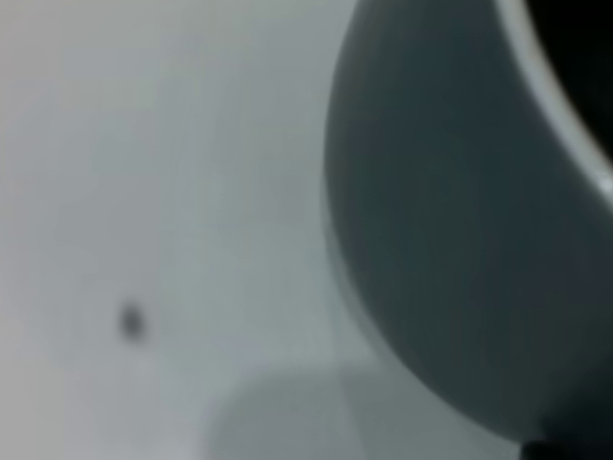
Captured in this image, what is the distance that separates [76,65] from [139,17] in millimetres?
16

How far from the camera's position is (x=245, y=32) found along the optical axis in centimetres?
18.6

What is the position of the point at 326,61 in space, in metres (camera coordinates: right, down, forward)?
(0.004, -0.034, 0.186)

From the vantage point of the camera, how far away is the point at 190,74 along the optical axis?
0.598 feet

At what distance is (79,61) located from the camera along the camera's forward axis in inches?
7.10

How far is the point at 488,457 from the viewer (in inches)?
6.64

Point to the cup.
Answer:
[474,233]

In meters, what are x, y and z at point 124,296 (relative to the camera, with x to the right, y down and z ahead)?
(-0.033, 0.012, 0.170)

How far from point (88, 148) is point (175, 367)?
0.04 metres

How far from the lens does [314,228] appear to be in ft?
0.58

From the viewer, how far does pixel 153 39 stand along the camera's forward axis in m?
0.18

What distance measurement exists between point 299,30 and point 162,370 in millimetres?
73

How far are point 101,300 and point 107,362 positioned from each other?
0.01m

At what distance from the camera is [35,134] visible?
0.18m

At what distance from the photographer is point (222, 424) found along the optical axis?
0.17 m
